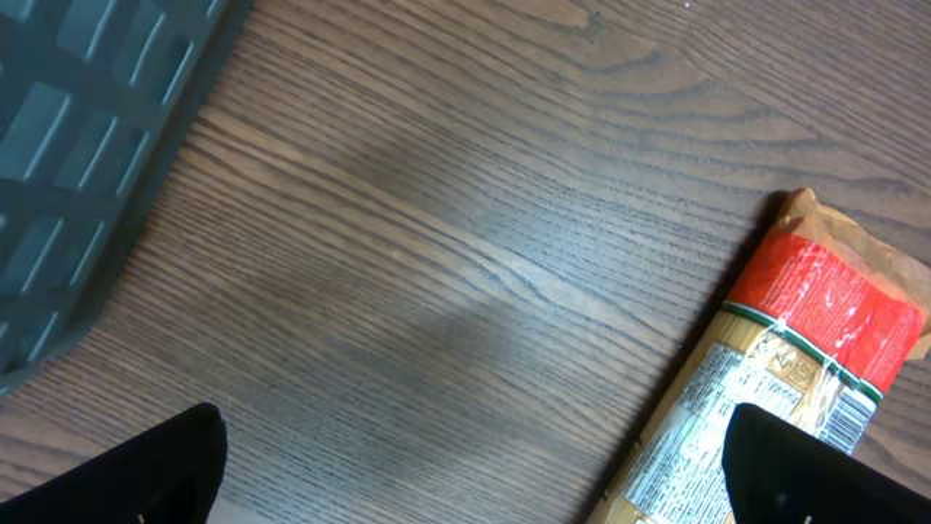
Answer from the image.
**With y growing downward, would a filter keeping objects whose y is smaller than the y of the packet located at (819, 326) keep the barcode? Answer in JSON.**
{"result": "no"}

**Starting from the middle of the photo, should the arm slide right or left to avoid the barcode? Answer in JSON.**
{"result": "left"}

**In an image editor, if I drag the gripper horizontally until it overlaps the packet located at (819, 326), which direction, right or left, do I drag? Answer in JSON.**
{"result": "right"}

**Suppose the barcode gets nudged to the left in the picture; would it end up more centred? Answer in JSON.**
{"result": "yes"}

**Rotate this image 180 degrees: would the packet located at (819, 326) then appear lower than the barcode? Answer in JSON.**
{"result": "yes"}

